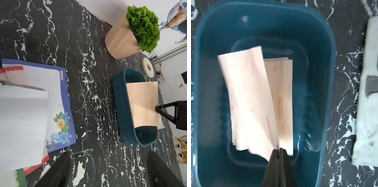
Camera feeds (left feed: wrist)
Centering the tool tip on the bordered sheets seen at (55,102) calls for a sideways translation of 11 centimetres left.
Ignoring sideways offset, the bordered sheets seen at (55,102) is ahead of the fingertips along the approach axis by 16 centimetres.
